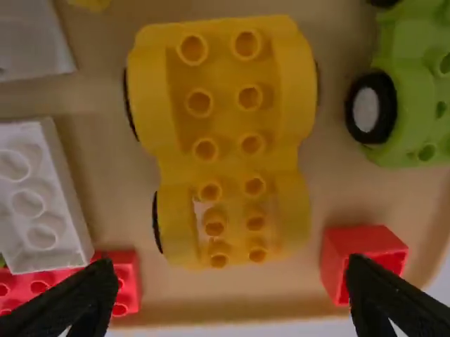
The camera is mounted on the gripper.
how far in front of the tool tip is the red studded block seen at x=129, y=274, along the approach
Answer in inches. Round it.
1
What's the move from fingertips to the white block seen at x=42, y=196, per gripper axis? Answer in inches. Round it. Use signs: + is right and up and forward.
-3, 1, 1
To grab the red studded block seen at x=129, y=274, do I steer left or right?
left
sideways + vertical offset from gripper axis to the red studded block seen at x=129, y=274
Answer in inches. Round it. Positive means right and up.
-2, -1
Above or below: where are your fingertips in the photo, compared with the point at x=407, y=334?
above
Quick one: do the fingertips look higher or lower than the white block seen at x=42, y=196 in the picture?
lower
